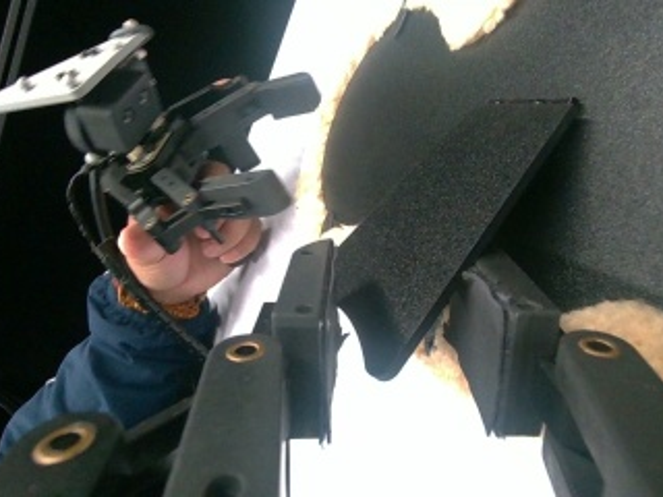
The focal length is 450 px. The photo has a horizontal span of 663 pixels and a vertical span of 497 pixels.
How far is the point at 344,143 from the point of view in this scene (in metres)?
0.269

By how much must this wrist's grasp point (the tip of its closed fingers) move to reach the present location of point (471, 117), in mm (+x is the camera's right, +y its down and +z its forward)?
(34, -53, 44)

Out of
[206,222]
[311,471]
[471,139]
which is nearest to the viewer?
[471,139]

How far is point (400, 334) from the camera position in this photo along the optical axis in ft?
0.303

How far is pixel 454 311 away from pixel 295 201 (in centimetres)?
22.7

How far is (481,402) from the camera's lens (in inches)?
3.24

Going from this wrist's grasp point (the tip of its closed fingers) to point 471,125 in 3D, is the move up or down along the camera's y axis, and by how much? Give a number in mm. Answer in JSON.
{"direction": "up", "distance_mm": 48}

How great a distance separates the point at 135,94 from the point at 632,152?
0.900 ft

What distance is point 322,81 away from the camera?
33.3 cm

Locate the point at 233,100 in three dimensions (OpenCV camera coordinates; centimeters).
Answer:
(-6.4, -9.8, 30.1)

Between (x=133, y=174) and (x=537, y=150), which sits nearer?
(x=537, y=150)

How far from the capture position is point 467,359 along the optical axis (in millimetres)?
90

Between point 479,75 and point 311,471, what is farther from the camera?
point 311,471

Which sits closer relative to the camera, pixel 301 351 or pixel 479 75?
pixel 301 351

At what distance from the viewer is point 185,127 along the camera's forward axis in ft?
0.975

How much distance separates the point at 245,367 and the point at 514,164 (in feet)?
0.257

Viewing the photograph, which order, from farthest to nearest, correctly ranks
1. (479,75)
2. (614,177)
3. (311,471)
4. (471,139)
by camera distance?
(311,471), (479,75), (471,139), (614,177)

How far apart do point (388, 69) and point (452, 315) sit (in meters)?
0.184

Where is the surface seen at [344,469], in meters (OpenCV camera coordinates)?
(0.006, 0.089, 0.182)

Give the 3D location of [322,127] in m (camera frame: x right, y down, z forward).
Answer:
(-0.006, -0.083, 0.308)

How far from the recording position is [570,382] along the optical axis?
63 millimetres

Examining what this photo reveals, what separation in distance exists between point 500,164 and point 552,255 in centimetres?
2.6

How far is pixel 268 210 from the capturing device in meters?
0.222

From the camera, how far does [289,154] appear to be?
354 millimetres

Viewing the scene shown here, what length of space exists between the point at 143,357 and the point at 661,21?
37.7cm

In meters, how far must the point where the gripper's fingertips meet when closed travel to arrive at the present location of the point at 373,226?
0.037

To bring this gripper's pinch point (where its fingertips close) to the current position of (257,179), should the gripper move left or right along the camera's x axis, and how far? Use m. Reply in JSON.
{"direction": "left", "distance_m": 0.050}
